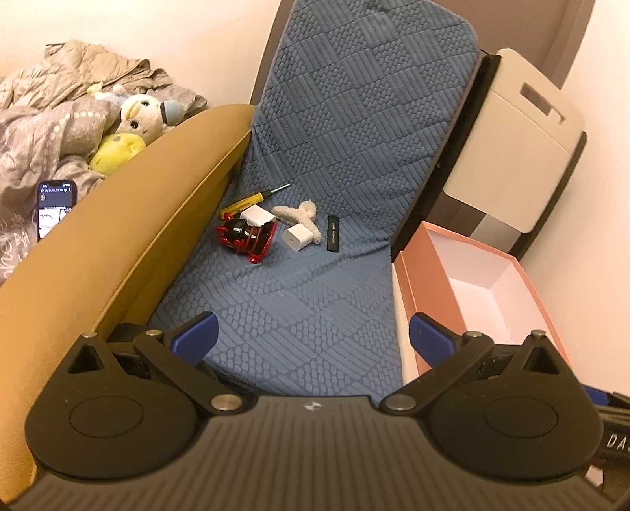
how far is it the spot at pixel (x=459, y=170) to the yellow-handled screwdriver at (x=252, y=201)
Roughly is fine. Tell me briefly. 45 cm or so.
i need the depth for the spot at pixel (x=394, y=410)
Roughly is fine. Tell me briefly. Close to 6 cm.
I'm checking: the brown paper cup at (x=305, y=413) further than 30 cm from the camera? This image doesn't seem to have a brown paper cup in it.
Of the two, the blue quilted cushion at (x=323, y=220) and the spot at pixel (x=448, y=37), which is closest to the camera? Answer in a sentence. The spot at pixel (x=448, y=37) is nearer the lens.
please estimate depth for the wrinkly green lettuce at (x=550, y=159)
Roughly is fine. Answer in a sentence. I don't see any wrinkly green lettuce in this image.
